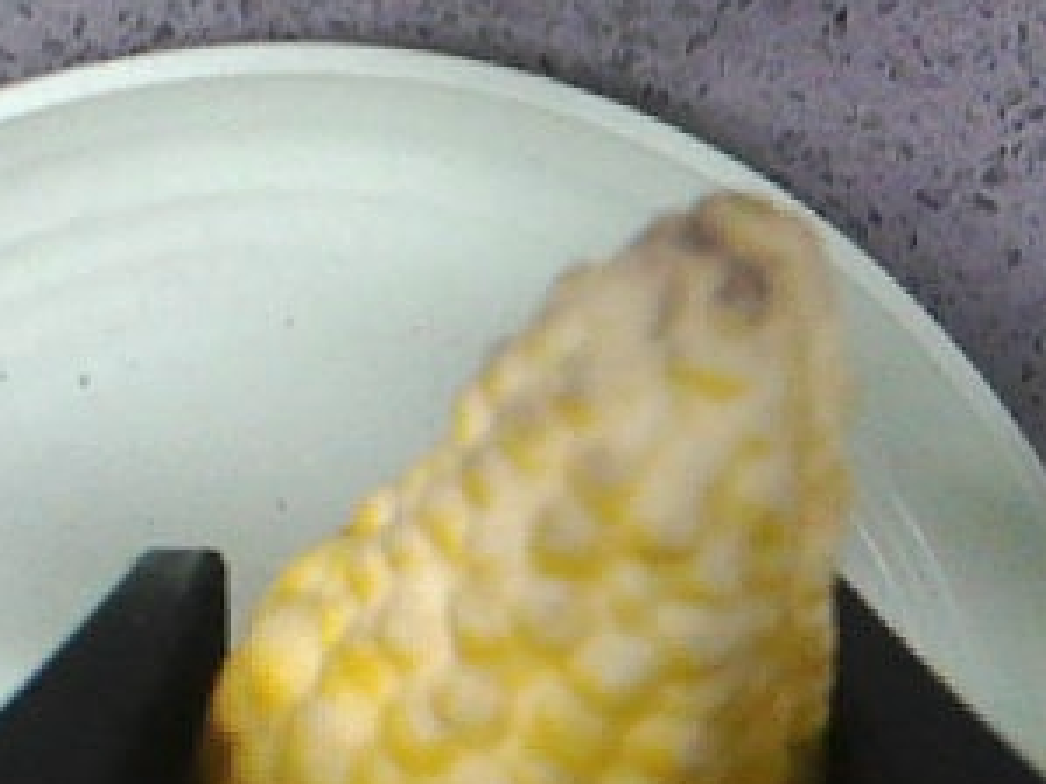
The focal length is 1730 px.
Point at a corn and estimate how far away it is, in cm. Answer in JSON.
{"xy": [516, 754], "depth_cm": 8.8}
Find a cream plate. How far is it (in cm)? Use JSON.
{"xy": [96, 316], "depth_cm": 19.3}
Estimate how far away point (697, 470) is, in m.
0.090
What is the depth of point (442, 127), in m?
0.195
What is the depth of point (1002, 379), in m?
0.235
